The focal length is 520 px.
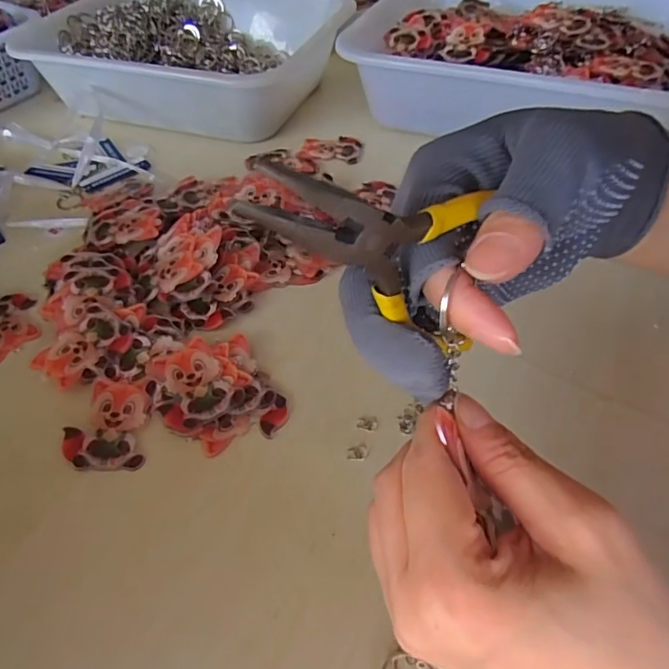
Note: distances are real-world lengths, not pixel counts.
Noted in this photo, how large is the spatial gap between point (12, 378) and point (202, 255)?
0.507 feet

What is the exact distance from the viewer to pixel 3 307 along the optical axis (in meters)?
0.37

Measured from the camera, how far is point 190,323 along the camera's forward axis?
363 mm

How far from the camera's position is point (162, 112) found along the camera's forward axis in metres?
0.52

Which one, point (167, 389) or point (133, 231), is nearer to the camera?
point (167, 389)

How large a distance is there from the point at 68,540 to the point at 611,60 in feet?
1.90

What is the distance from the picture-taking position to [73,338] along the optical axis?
336 mm

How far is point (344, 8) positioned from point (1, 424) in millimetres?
541

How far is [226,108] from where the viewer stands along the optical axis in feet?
1.59

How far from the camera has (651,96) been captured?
1.338 feet

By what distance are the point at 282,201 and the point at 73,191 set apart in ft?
0.69

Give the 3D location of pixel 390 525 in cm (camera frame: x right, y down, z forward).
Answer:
(1.8, 6.2, 16.9)

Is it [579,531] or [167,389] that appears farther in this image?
[167,389]

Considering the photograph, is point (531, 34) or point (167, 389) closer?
point (167, 389)

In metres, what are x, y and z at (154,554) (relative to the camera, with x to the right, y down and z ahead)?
(-0.094, 0.115, 0.259)

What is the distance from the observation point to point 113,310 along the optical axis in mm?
350

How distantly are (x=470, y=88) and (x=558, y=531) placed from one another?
410 mm

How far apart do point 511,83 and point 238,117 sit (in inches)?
9.54

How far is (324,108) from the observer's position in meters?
0.57

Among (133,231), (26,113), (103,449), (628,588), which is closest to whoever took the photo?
(628,588)

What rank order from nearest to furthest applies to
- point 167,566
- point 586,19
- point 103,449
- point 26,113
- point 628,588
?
point 628,588 → point 167,566 → point 103,449 → point 586,19 → point 26,113

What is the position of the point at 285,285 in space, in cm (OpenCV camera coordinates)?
(-3.9, -3.6, 39.0)

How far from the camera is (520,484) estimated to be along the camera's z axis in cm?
16.5
